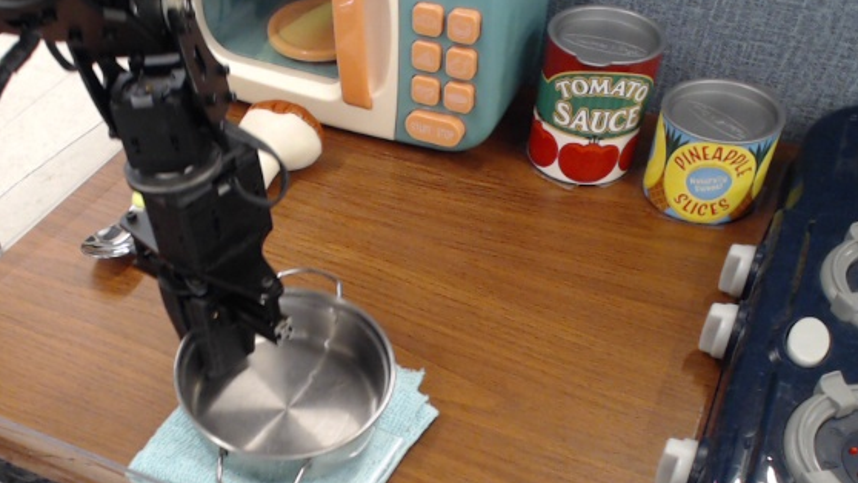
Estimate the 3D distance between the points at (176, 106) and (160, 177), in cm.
3.0
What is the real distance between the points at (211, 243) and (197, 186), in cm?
2.8
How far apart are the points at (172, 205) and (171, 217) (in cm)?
0.8
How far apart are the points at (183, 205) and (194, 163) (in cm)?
1.8
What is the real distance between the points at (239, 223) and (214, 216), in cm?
1.5
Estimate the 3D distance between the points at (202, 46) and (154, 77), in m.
0.022
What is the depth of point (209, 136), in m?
0.390
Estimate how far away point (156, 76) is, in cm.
36.3
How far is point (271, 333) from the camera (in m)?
0.399
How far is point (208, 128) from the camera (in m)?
0.372
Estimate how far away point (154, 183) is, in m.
0.368
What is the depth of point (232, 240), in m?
0.407
